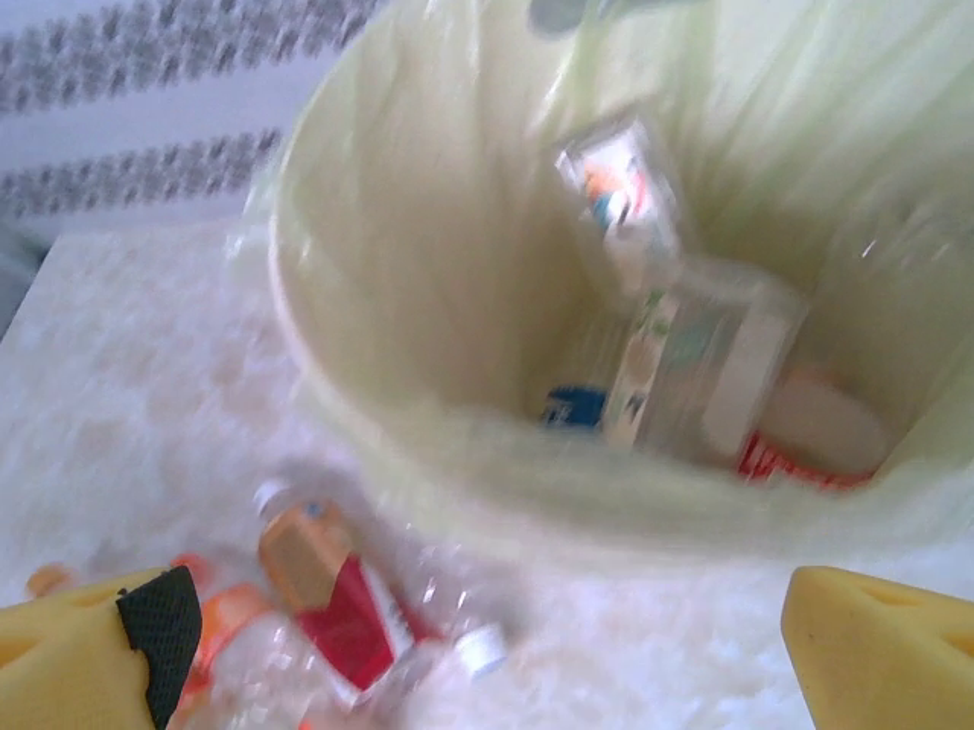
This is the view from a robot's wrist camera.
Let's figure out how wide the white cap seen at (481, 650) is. 3.0 centimetres
